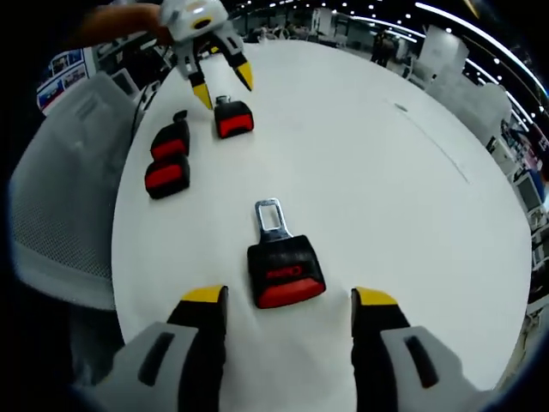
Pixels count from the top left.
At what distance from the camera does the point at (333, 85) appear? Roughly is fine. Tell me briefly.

The depth is 14 in.

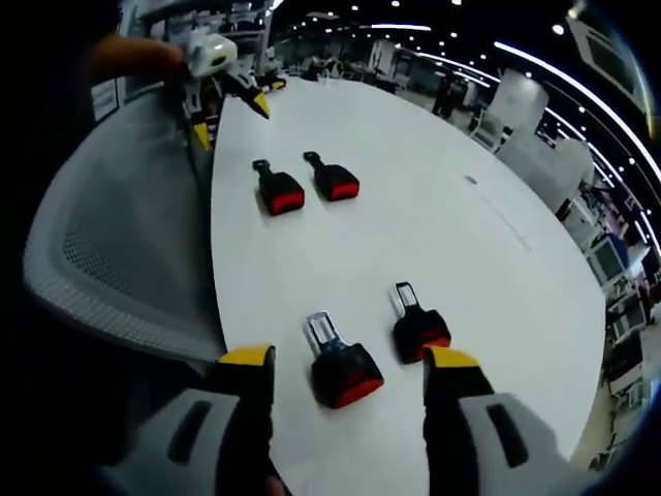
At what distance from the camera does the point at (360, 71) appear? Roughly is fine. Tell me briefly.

The depth is 151 in.

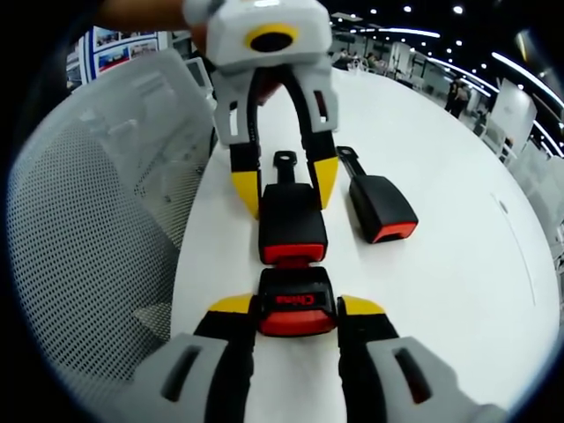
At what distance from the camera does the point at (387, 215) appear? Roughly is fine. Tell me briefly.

The depth is 6 in.

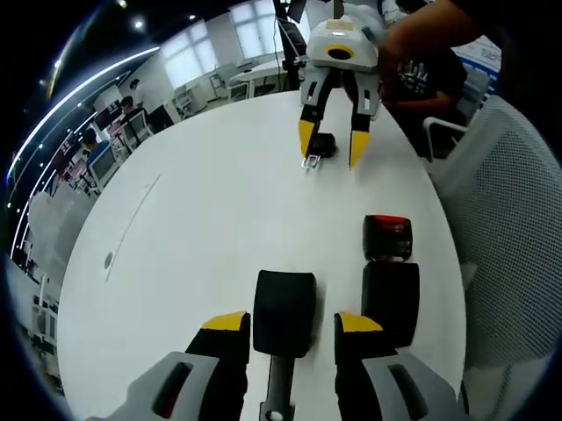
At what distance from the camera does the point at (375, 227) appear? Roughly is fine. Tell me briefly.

The depth is 6 in.

